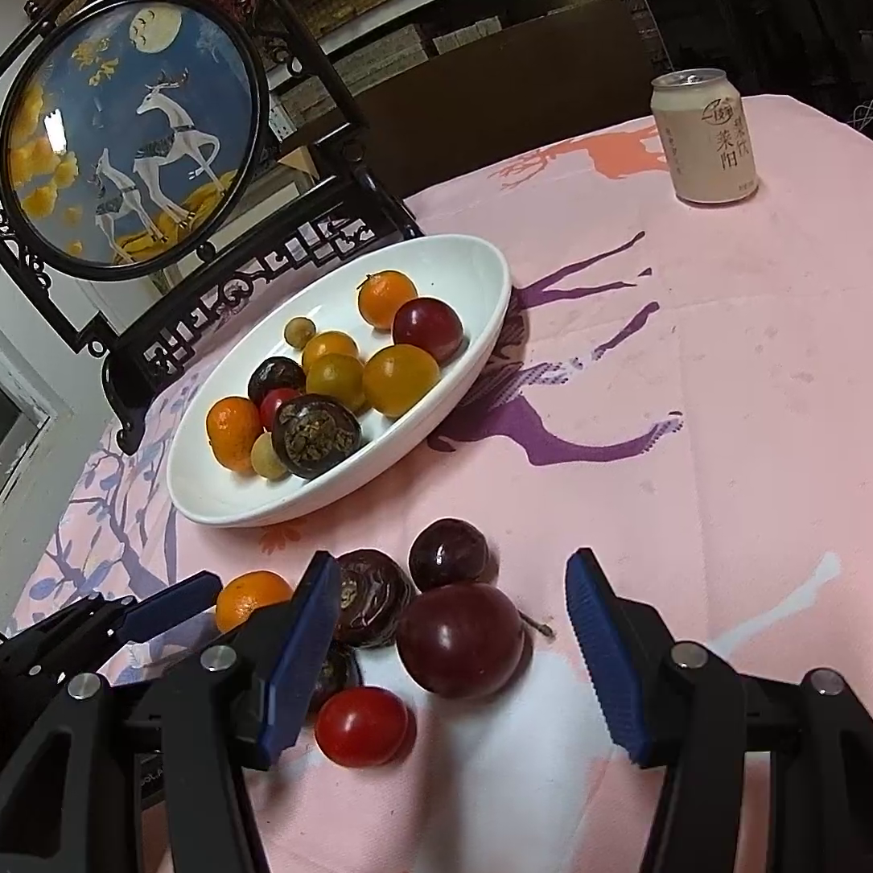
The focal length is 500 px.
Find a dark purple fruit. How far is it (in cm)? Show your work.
Pixel: (447, 550)
Opposite edges: (409, 559), (486, 544)
Size in pixels = √((486 - 409)² + (559 - 544)²) = 78 px
Actual size ≈ 2.9 cm
Depth = focal length × actual size / size in pixels = 500 × 2.9 / 78 = 18.6 cm
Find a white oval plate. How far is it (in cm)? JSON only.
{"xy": [461, 271], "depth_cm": 31.9}
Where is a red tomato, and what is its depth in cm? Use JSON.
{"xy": [363, 725], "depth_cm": 13.9}
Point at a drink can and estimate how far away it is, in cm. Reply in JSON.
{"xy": [697, 111], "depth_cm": 23.3}
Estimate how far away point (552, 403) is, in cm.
22.7
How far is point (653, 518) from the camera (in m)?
0.166
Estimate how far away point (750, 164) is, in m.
0.255
